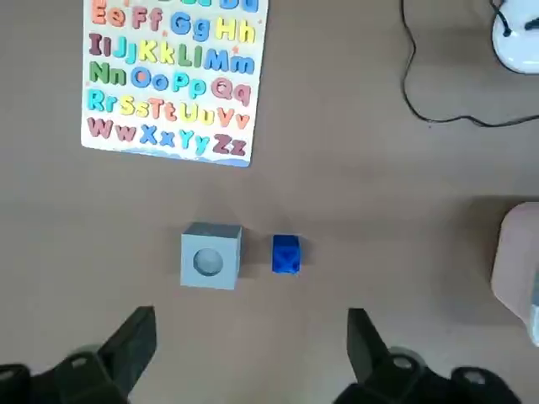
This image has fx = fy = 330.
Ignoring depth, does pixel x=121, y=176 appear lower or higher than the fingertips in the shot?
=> higher
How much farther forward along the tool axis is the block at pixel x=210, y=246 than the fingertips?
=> 37.1 cm
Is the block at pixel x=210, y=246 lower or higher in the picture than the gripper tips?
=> higher
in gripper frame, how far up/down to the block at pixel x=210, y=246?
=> 6.1 cm down
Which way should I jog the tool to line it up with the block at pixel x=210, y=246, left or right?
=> left
